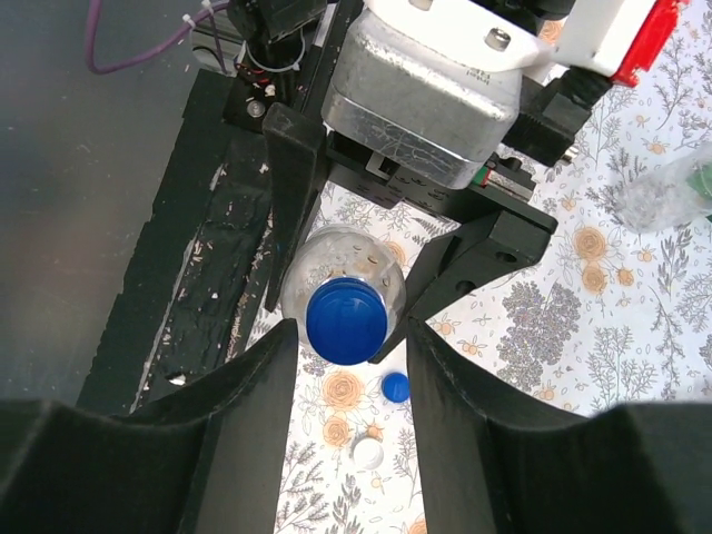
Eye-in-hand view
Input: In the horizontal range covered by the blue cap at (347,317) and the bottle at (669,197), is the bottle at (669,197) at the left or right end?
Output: right
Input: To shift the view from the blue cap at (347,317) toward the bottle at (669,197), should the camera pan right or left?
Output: right
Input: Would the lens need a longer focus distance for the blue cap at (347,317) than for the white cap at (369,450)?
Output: no
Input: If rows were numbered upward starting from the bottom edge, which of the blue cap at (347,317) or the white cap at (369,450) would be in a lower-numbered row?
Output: the white cap
